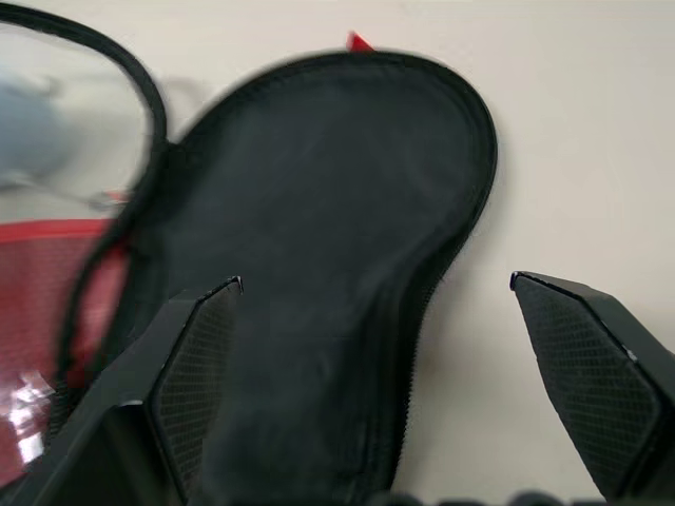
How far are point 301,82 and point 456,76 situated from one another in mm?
83

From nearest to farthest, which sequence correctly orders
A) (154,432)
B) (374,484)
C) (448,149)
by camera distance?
1. (154,432)
2. (374,484)
3. (448,149)

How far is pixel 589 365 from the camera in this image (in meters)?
0.07

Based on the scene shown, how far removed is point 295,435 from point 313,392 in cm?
1.5

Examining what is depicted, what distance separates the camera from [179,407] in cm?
6.6

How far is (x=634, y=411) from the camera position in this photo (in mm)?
62

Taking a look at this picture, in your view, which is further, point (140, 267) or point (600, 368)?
point (140, 267)

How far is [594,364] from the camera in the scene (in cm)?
7.2

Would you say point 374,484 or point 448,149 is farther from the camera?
point 448,149

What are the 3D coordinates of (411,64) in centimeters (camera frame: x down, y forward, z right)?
(-9.5, 20.8, 4.1)

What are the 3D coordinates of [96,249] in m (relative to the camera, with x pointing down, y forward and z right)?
(-0.002, 0.200, -0.114)

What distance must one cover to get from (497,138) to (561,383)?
0.449 feet

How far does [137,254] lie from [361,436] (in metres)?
0.14

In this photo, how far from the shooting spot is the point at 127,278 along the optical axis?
0.20 metres

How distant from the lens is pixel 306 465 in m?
0.14

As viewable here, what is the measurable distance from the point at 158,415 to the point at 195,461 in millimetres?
17

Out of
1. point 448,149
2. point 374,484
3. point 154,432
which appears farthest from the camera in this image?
point 448,149

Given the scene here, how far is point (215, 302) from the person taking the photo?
84 mm

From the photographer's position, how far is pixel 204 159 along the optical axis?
0.22m

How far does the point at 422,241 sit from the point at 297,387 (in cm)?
7.3

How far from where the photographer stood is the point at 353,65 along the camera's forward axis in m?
0.22

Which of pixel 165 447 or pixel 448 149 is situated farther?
pixel 448 149

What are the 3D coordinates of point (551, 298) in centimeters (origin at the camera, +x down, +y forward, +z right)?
(1.0, 8.7, 4.6)
